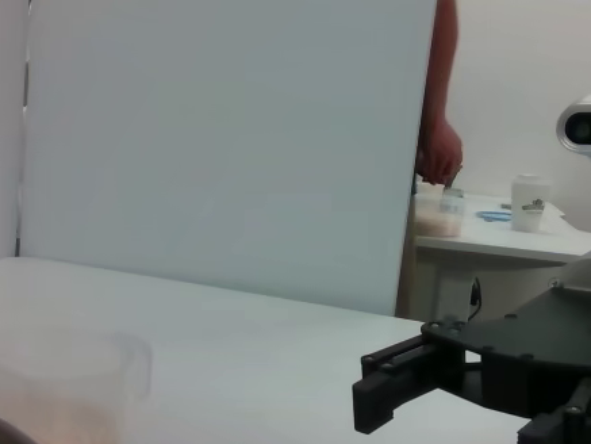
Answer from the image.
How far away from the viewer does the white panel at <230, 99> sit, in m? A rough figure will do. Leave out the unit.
0.79

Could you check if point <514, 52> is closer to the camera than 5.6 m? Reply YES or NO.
YES

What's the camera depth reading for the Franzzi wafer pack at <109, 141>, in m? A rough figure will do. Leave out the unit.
not in view

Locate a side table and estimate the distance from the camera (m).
<488, 241>, 1.64 m

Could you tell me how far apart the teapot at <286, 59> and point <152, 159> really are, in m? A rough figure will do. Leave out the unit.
teapot not visible

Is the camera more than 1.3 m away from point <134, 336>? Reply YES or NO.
NO

